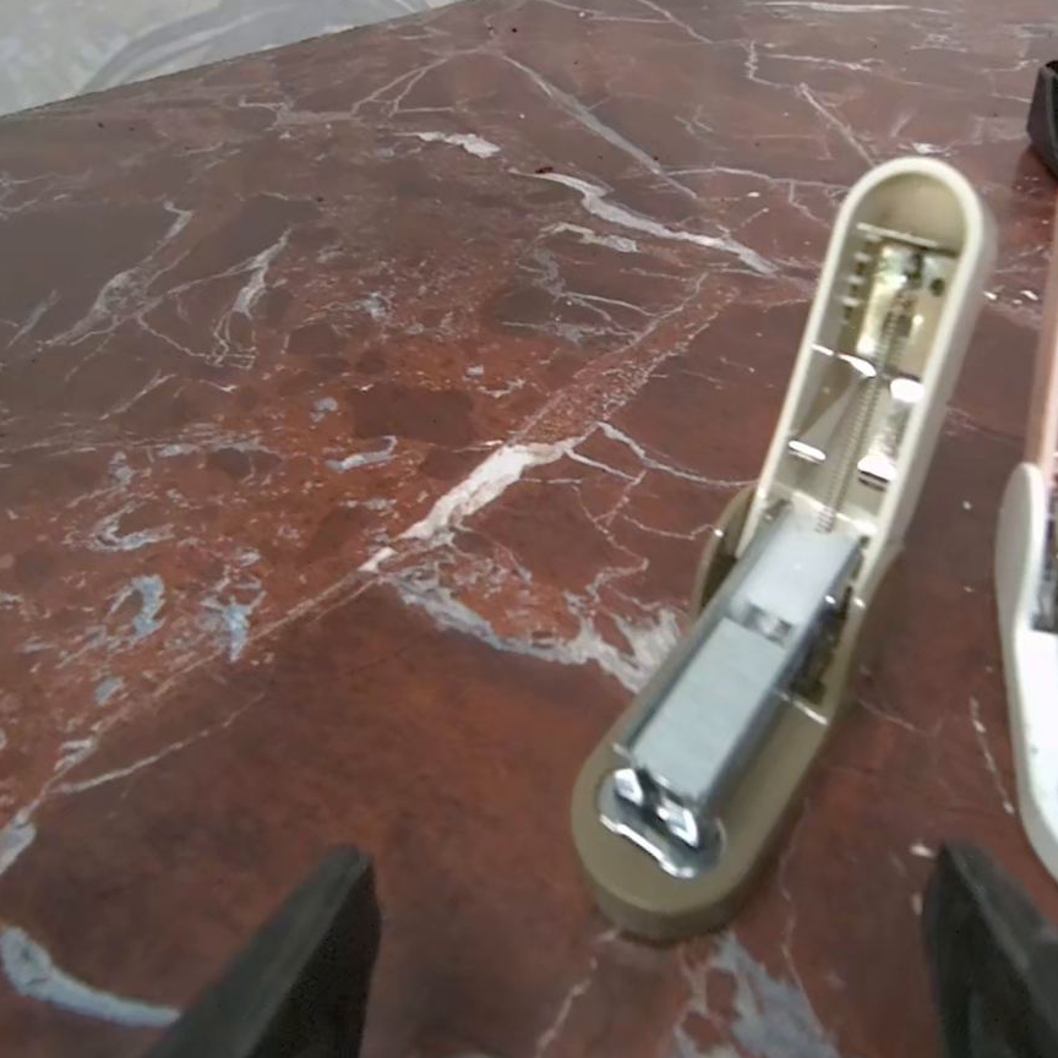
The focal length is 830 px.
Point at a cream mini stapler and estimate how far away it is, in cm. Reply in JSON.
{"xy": [691, 780], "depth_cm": 10.8}
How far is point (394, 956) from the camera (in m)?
0.111
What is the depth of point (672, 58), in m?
0.435
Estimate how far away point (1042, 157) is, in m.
0.304
